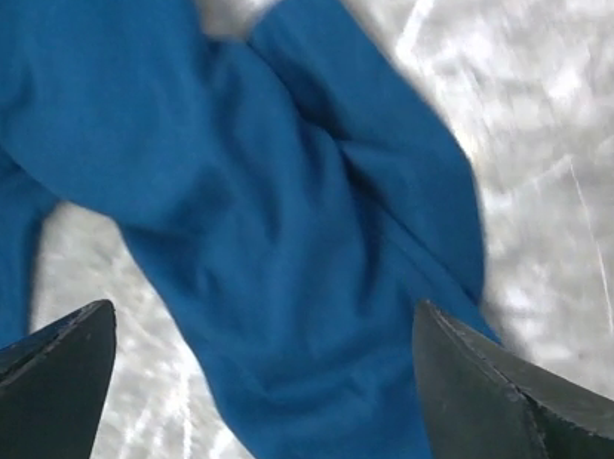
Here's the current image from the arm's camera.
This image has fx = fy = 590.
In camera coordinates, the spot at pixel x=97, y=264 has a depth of 0.34 metres.
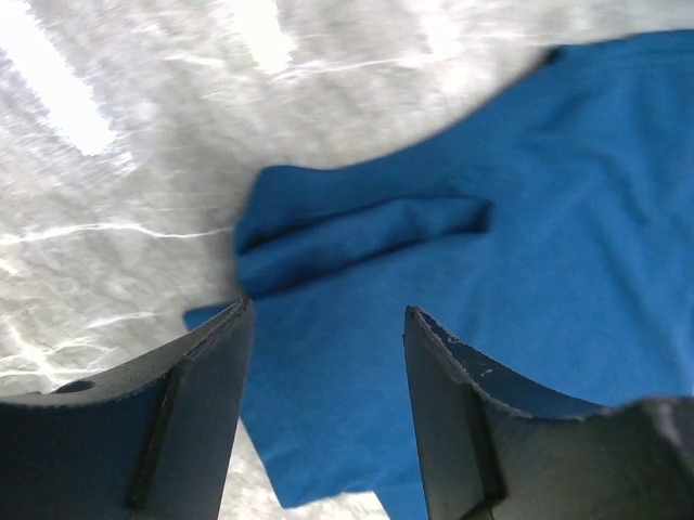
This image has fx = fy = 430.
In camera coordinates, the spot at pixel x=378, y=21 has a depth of 0.17 metres.
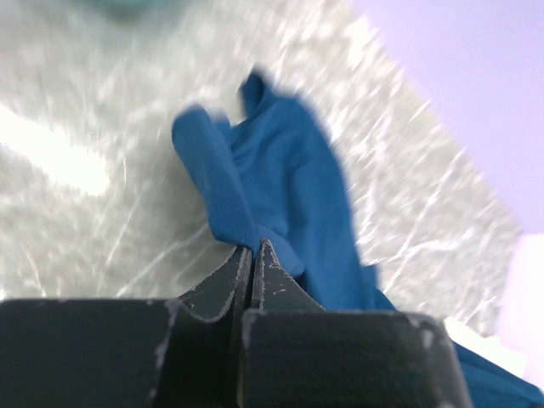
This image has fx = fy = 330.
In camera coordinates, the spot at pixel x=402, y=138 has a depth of 0.61 metres.
